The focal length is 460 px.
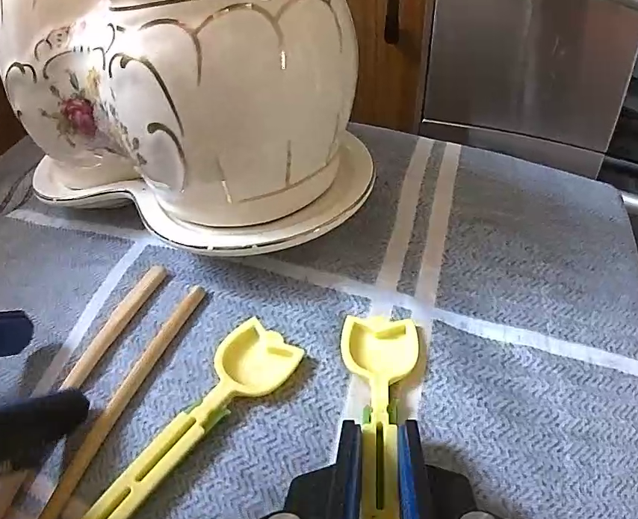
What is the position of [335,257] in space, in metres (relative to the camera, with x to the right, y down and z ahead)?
(0.006, -0.001, 0.182)

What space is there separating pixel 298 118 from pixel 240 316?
7.1 centimetres

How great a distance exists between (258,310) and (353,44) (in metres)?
0.10

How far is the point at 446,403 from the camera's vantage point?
0.13 metres

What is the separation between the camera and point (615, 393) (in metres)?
0.13

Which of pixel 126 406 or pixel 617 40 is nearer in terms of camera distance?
pixel 126 406

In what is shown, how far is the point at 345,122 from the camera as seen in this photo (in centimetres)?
16.4

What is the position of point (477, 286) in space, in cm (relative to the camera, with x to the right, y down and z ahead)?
(5.9, 0.9, 16.6)

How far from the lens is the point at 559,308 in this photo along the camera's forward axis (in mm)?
156

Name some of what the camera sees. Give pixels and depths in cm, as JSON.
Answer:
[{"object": "cream floral ceramic utensil holder", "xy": [202, 82], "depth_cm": 12.1}, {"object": "blue-grey checked cloth", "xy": [531, 321], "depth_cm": 15.2}, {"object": "yellow tulip-shaped spoon", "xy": [255, 363], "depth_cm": 14.3}]

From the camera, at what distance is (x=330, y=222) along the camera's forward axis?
164 mm

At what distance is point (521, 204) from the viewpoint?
0.20 metres

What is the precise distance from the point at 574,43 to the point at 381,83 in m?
0.19

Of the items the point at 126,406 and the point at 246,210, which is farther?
the point at 246,210

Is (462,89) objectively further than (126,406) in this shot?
Yes

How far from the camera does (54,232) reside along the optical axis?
21.0 centimetres

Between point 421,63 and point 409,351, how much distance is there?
13.90 inches

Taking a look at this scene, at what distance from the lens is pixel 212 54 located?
11.7cm
